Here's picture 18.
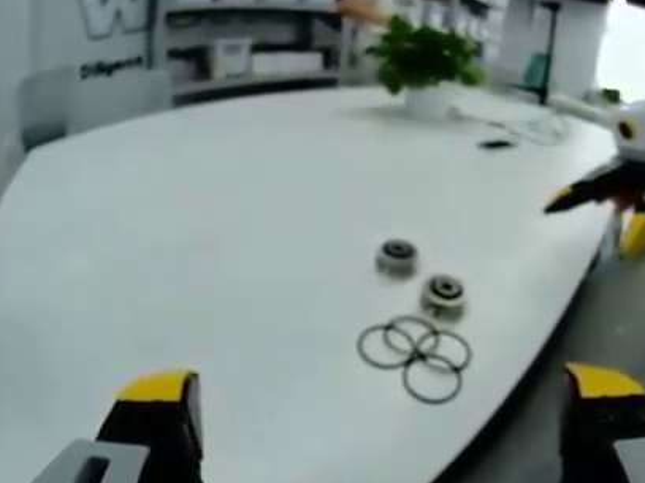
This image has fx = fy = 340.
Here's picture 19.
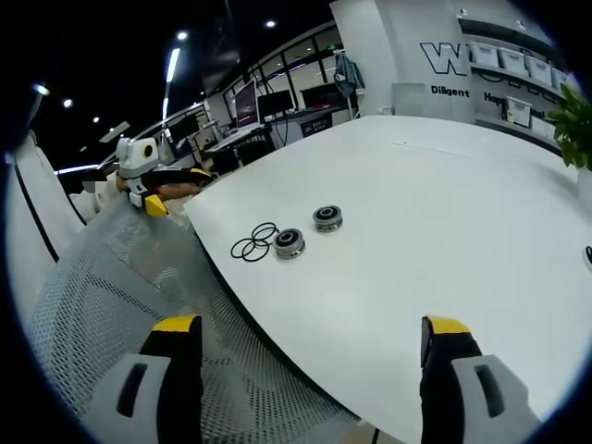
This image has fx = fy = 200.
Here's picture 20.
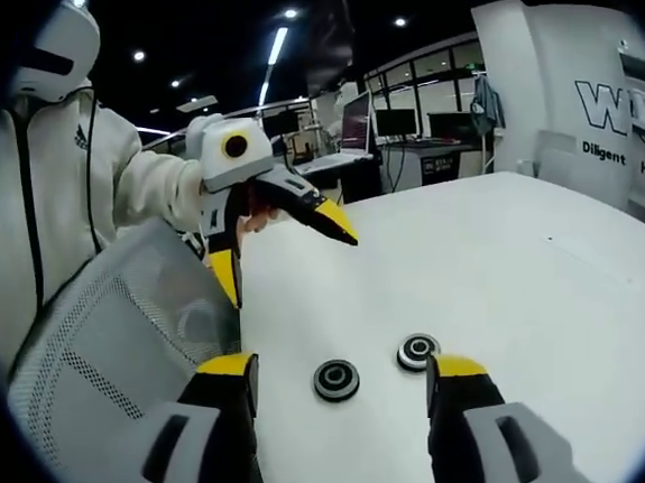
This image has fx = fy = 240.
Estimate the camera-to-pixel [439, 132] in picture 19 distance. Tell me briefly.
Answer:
Estimated at 55.9 cm.
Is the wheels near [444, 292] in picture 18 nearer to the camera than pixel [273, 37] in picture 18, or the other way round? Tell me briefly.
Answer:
Pretty sure it's the wheels near [444, 292] in picture 18.
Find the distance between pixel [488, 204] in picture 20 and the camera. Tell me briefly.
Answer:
53.0 cm or so.
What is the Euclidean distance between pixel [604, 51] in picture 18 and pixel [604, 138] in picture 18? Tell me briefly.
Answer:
~393.5 cm
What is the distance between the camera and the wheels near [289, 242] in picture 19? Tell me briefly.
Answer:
Roughly 25.0 cm.
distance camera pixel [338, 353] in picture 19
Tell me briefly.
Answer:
The camera is 14.2 cm from pixel [338, 353] in picture 19.
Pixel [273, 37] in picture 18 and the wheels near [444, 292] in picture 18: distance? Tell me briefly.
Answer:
~296.5 cm
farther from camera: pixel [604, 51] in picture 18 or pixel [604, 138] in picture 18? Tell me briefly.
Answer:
Pixel [604, 51] in picture 18 lies farther out.
